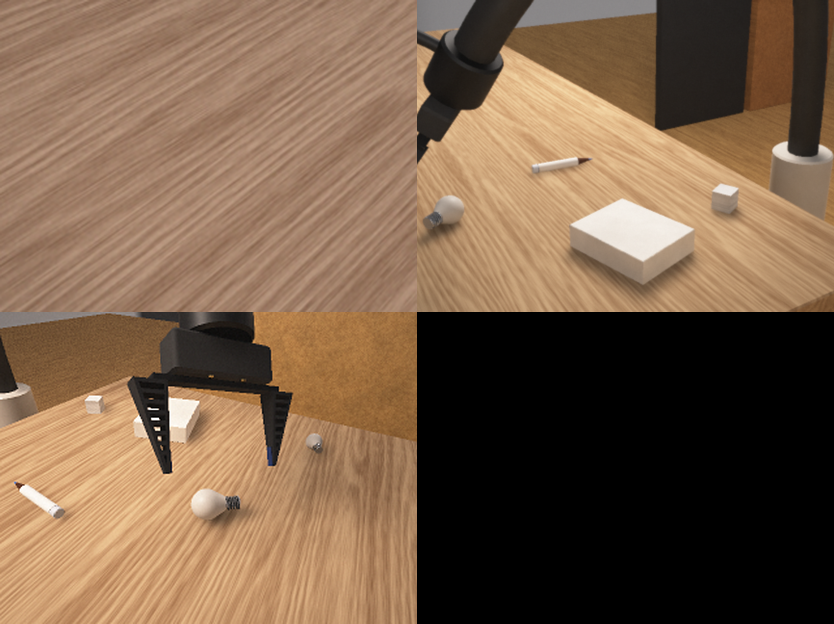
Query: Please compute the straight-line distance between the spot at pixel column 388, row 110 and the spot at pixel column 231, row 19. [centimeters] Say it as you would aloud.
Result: thirteen centimetres
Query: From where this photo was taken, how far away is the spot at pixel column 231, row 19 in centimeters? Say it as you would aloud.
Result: thirty-two centimetres
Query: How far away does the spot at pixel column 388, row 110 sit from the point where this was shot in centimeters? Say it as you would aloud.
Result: thirty-five centimetres
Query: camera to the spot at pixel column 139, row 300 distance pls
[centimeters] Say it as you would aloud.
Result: twenty-two centimetres
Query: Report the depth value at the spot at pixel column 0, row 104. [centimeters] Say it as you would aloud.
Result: twenty-three centimetres
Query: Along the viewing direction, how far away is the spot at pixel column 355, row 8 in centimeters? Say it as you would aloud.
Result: thirty-eight centimetres
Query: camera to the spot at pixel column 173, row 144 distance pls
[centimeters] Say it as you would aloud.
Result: twenty-six centimetres
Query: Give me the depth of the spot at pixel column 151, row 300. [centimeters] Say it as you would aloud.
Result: twenty-two centimetres
